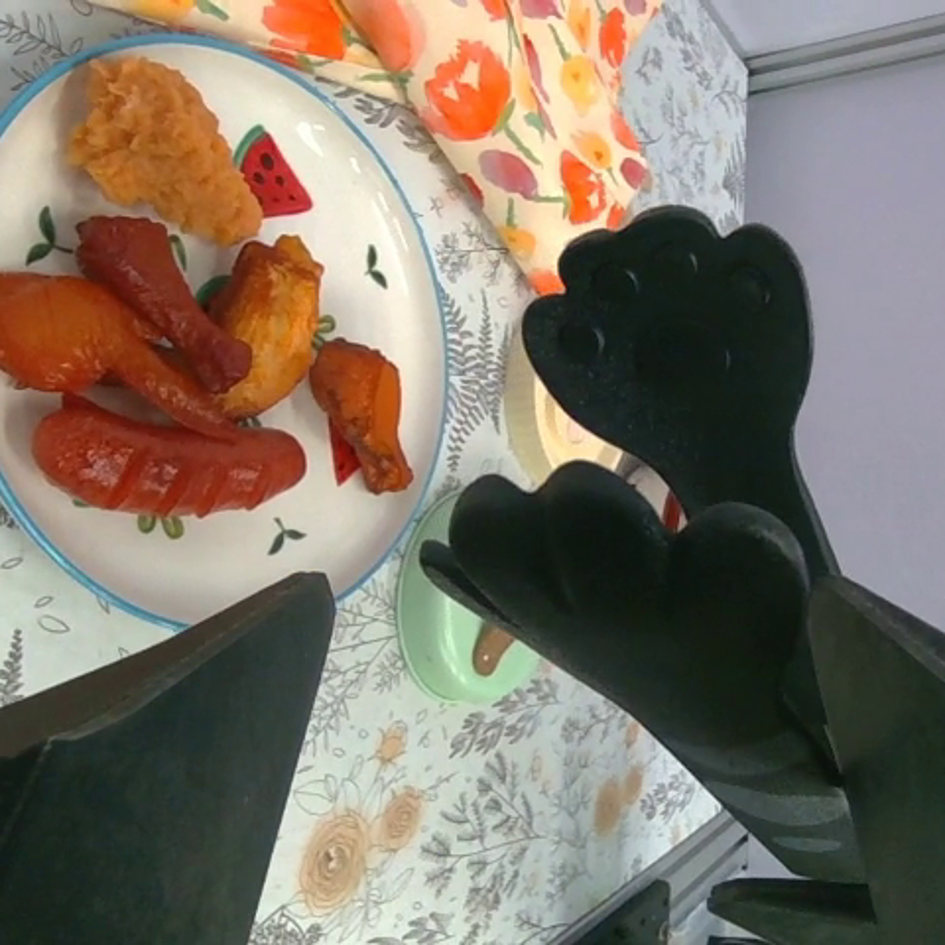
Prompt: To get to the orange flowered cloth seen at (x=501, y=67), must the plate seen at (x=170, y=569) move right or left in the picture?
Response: right

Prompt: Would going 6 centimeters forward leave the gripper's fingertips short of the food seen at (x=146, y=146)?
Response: Yep.

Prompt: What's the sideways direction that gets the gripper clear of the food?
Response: right

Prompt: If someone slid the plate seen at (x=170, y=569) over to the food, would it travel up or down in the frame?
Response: up

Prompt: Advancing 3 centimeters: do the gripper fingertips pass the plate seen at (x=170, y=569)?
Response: Nope.

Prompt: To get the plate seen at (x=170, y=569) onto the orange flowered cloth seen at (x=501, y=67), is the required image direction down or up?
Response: up

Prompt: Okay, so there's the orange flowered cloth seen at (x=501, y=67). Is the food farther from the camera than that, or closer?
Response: closer

